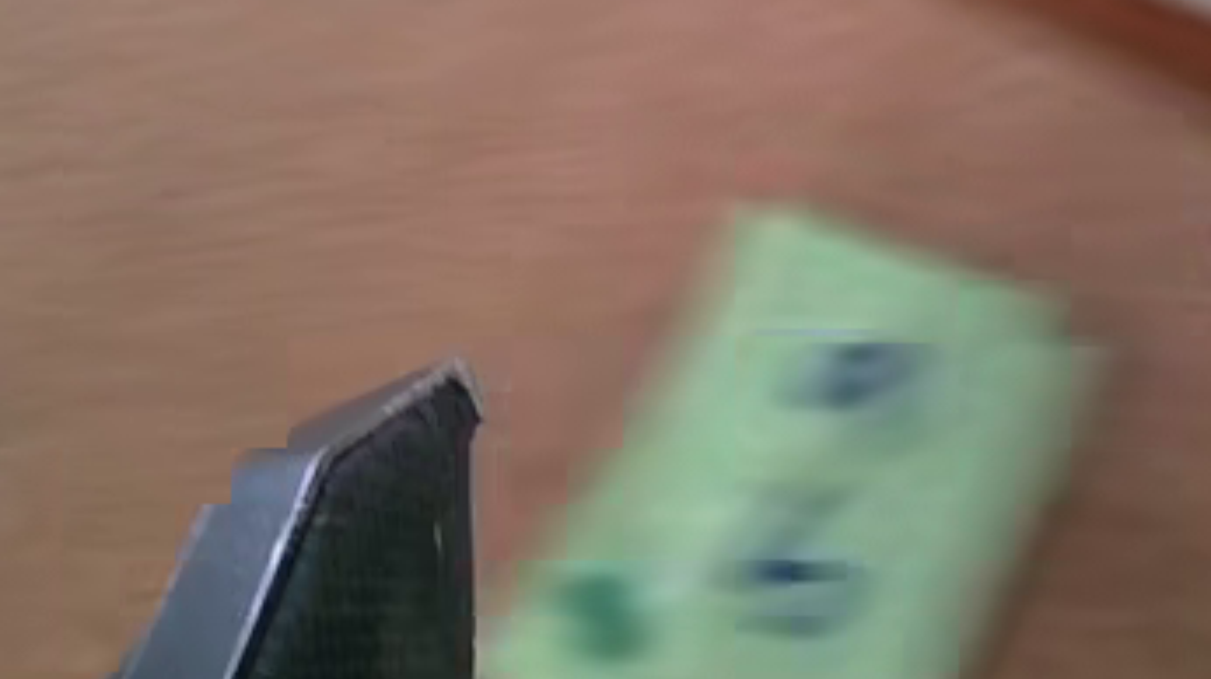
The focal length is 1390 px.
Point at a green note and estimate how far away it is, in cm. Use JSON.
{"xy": [761, 596], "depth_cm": 17.5}
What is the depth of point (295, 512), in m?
0.075
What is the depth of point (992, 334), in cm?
19.2
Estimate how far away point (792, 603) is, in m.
0.175
